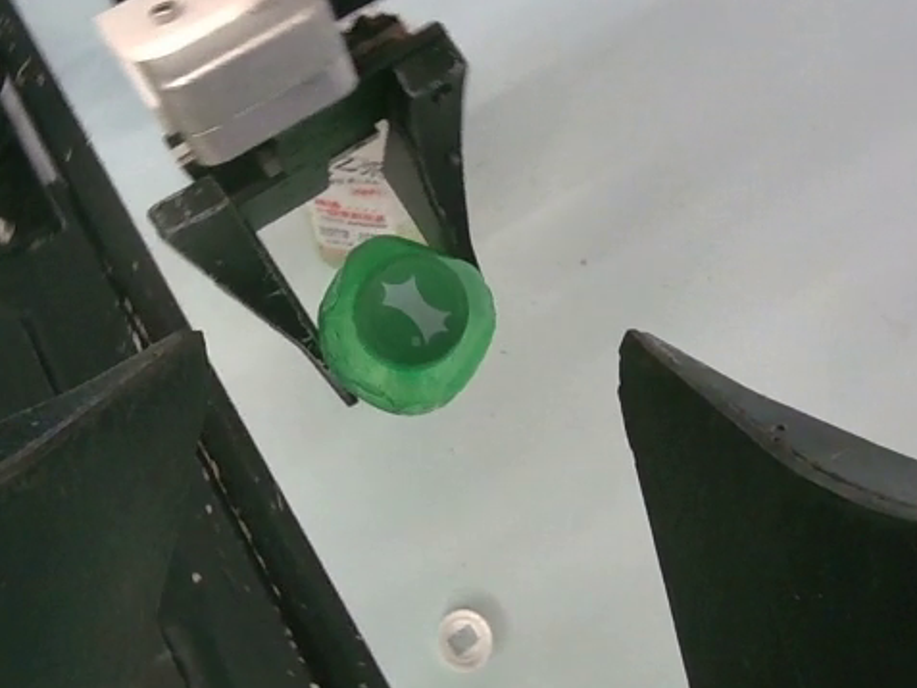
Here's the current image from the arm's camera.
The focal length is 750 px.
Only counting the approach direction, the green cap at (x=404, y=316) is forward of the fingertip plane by 4.5 cm.
